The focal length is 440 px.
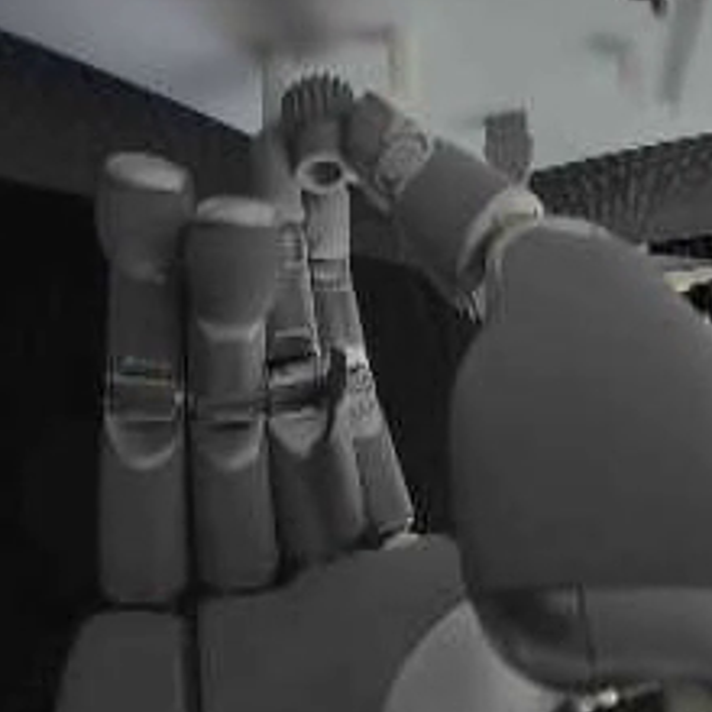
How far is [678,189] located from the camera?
0.27 meters

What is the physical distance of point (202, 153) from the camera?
18.7 centimetres

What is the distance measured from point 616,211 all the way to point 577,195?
0.291ft

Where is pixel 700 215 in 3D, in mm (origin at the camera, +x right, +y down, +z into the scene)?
(364, -113, 358)

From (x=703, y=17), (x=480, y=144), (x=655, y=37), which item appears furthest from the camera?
(x=480, y=144)

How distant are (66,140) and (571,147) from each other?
0.24 metres

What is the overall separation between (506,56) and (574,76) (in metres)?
0.03

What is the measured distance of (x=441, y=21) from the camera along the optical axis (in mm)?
105

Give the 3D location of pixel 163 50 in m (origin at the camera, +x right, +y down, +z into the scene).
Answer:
(-0.058, -0.069, 0.108)

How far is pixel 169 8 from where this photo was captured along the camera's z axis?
0.09 m

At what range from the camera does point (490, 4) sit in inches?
3.83

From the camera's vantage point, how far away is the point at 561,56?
4.67 inches

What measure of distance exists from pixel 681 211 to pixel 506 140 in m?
0.33

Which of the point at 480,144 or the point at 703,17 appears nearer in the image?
the point at 703,17

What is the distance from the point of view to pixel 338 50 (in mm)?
117

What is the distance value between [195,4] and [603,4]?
0.365 feet

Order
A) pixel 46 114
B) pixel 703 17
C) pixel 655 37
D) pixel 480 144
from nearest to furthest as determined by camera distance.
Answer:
1. pixel 703 17
2. pixel 655 37
3. pixel 46 114
4. pixel 480 144

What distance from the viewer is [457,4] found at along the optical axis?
98mm

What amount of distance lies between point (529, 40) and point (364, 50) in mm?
52

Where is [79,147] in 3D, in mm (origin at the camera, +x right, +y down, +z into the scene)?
(-123, -68, 162)

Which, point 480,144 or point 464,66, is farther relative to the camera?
point 480,144

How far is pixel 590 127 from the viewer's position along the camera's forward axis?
0.17 metres
